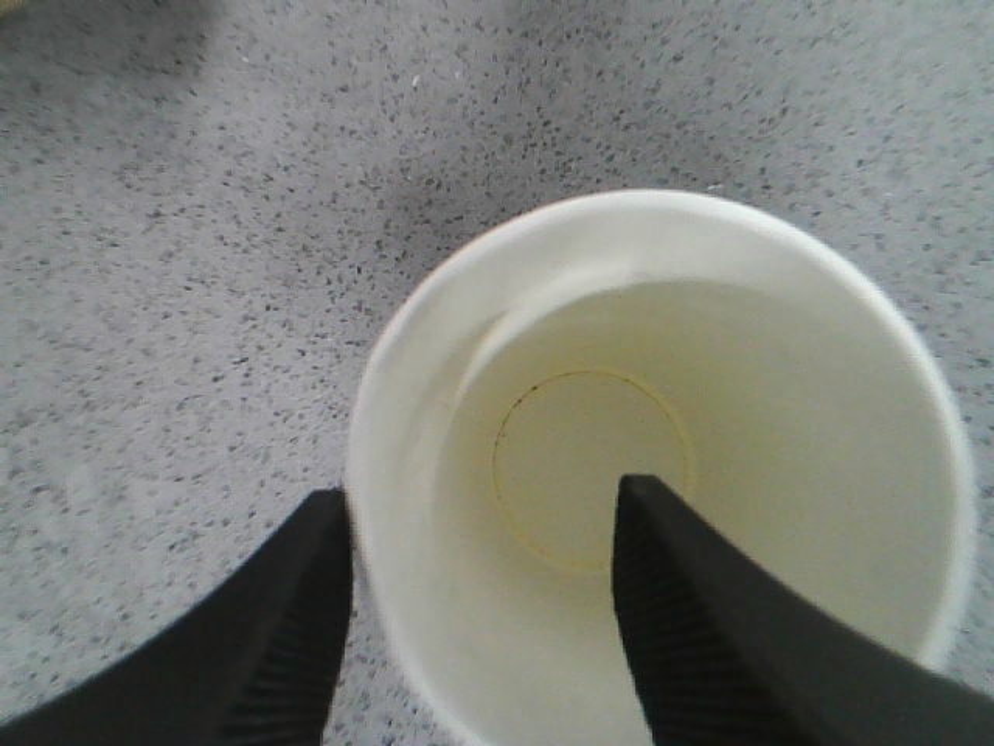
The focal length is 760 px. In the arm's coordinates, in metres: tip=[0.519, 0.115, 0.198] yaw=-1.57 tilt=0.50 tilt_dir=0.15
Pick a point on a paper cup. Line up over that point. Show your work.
Paper cup: at (674, 334)
Where the gripper would land: (504, 481)
Offset right in the image ≈ 0.040 m
Offset up in the image ≈ 0.037 m
Image right, in the arm's axes = (cos(yaw), sin(yaw)) = (cos(-1.57), sin(-1.57)) = (0.001, -1.000)
Image up, in the arm's axes = (-sin(yaw), cos(yaw)) = (1.000, 0.001)
Move = offset right × image right + offset up × image up = 0.040 × (0.001, -1.000) + 0.037 × (1.000, 0.001) = (0.037, -0.040) m
Target = tip + move = (0.519, 0.115) + (0.037, -0.040) = (0.556, 0.075) m
Length of the move = √(0.037² + (-0.040)²) = 0.054 m
Lined up already (within 0.02 m)? 0.054 ≥ 0.02, so no
